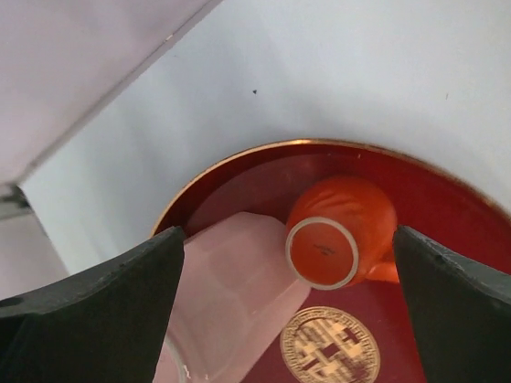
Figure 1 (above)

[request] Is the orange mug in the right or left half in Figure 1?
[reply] right
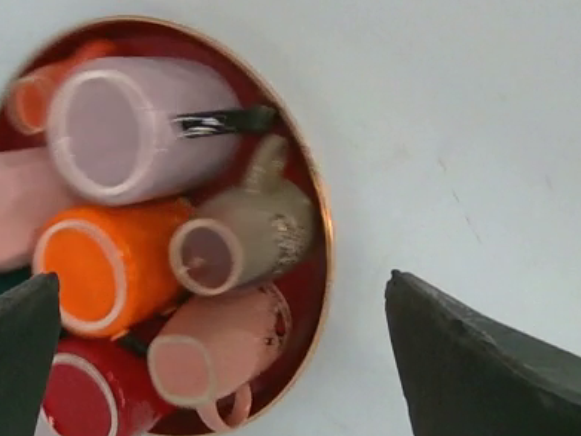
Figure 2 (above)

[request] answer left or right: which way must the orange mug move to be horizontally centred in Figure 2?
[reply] right
